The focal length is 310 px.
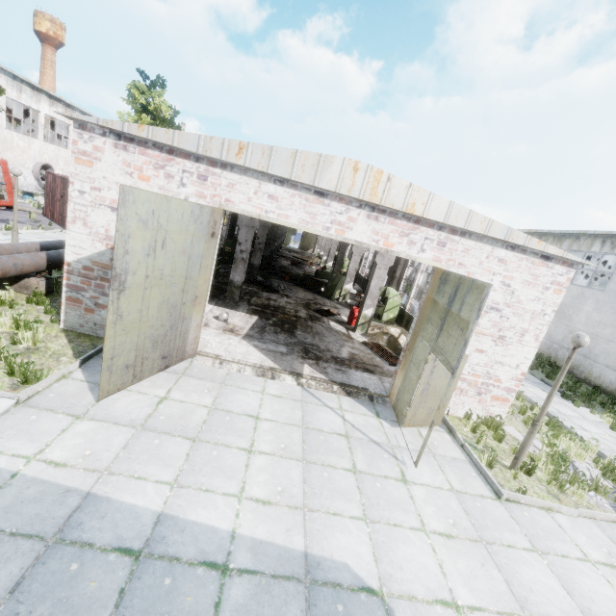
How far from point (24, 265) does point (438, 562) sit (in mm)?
11705

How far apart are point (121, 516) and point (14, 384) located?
3686mm

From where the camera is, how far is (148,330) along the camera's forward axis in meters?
6.27

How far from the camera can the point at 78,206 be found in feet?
23.8

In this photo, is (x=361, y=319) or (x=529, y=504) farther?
(x=361, y=319)

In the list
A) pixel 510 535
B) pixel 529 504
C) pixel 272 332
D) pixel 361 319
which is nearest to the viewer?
pixel 510 535

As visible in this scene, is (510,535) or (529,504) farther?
(529,504)

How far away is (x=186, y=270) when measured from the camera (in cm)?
678

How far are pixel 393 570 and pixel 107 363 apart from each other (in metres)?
5.60

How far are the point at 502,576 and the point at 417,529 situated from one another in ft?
4.12

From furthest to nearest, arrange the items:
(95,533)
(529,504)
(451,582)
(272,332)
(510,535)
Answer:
(272,332)
(529,504)
(510,535)
(451,582)
(95,533)

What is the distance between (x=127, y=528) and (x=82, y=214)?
6822mm

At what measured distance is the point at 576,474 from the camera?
7066mm

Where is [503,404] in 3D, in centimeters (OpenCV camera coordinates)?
(572, 282, 899)

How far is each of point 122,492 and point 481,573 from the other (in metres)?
5.27

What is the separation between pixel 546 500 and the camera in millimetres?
6426

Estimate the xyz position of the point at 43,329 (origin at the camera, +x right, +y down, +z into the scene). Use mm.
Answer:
(-6621, 543, 7719)

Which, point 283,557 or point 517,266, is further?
point 517,266

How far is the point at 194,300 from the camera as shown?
7.42 meters

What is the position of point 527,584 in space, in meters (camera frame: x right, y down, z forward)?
(3.22, 4.05, 4.51)

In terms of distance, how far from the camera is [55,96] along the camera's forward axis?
30.7 meters

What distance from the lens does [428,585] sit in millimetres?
4121

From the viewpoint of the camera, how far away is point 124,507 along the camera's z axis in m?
4.06
